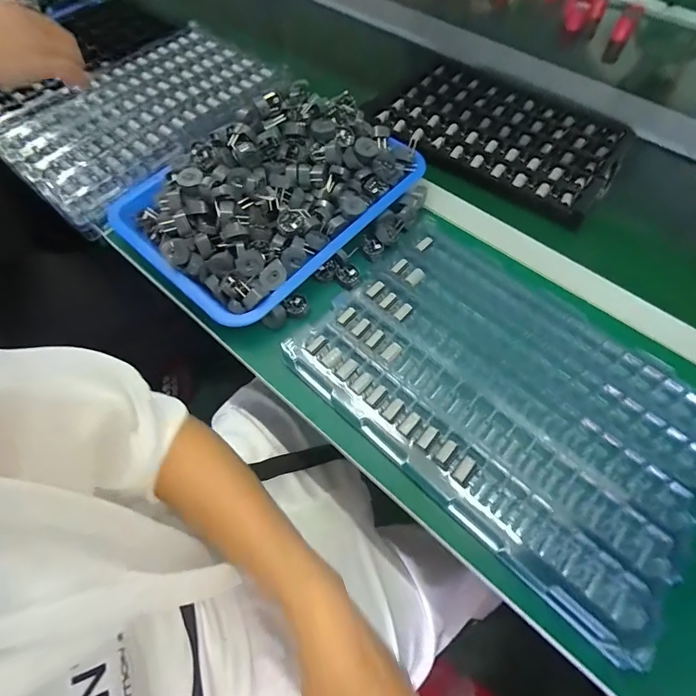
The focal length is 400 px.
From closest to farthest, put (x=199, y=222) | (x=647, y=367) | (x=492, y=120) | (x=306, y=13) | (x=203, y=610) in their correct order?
(x=203, y=610) < (x=647, y=367) < (x=199, y=222) < (x=492, y=120) < (x=306, y=13)

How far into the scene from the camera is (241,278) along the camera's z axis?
1.407ft

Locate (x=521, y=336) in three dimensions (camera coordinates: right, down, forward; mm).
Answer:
(176, -13, 397)

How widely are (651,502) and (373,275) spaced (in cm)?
32.2

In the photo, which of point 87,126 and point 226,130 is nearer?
point 226,130

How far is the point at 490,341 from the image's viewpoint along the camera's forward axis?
0.400 metres

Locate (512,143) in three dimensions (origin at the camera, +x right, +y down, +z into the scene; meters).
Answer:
(0.229, -0.285, 0.531)

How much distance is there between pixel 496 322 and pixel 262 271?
0.827 feet

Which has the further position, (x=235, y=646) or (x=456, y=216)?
(x=456, y=216)

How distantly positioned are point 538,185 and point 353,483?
0.459 metres

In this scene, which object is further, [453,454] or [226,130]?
[226,130]

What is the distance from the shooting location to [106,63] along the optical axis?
624 millimetres

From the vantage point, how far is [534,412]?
0.362 meters

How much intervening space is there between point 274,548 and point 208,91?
1.934 ft

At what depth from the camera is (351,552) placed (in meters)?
0.492

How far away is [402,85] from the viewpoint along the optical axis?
0.599m

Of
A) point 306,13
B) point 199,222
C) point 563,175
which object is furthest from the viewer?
point 306,13

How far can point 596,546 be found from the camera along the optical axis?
31.4 cm

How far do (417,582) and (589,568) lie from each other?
0.827ft

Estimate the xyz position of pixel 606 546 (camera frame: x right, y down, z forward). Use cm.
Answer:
(20.2, 15.4, 31.4)

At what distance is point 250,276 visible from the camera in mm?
428

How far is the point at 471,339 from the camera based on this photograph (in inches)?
15.82

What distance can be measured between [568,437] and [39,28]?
0.652 m
